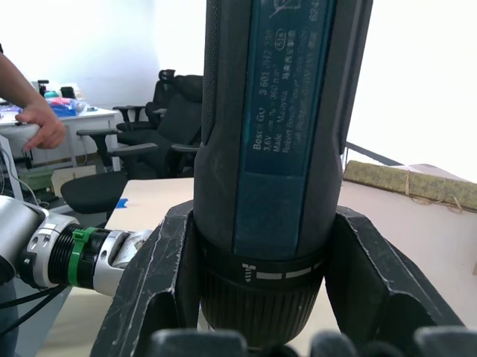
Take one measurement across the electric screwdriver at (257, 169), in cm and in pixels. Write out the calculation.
True span ≈ 3.4 cm
Endpoints: (195, 165), (341, 176)
Span in the image = √((341 − 195)² + (176 − 165)²) = 146 px
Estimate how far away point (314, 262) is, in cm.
7.3
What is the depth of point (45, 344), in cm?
27.0
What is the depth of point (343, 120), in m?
0.063
